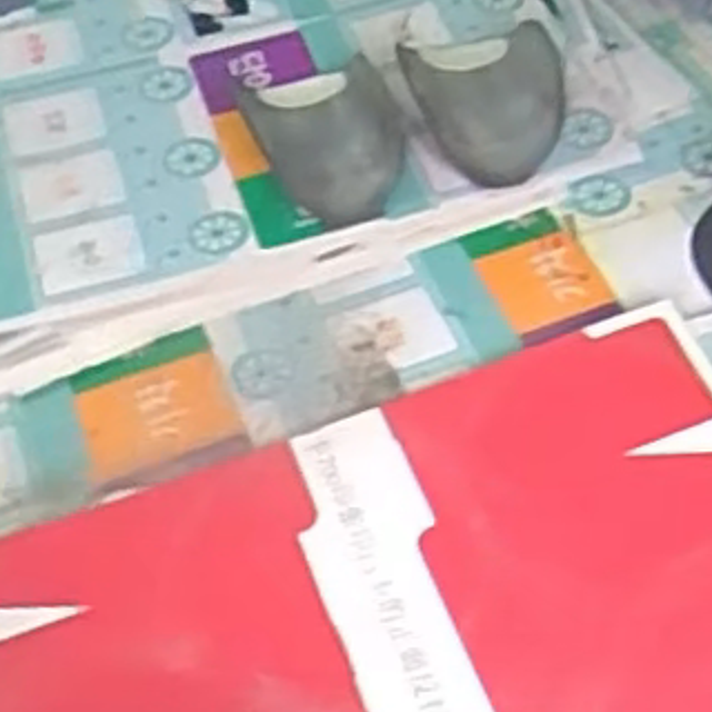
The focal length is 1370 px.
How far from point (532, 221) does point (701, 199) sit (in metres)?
0.116

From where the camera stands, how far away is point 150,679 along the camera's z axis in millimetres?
720

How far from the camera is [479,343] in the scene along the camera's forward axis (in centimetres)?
84.9

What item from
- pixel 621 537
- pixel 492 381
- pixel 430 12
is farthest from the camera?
pixel 430 12

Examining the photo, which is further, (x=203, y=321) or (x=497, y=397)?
(x=203, y=321)

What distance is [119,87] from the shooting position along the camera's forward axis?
1041mm

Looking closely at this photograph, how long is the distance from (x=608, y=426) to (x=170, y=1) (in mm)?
547

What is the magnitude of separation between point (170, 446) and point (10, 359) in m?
0.120

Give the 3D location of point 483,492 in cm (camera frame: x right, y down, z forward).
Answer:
(7.1, 7.6, 75.6)

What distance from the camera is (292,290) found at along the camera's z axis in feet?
2.937

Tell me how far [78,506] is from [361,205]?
28.3cm

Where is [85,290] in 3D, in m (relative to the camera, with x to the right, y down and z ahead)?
(-0.174, -0.043, 0.905)

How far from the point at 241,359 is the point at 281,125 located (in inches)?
8.15

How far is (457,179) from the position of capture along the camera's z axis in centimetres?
93.8

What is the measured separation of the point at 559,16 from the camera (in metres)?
1.055

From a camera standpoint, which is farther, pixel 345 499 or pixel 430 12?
pixel 430 12

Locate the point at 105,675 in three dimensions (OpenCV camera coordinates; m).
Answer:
(-0.128, 0.164, 0.722)

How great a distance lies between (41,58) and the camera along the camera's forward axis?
1081mm

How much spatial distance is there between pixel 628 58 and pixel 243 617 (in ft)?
1.782

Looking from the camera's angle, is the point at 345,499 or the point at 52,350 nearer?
the point at 345,499

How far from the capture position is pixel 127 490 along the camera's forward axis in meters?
0.796

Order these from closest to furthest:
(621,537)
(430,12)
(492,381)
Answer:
(621,537) < (492,381) < (430,12)

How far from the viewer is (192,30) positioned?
1.089 metres
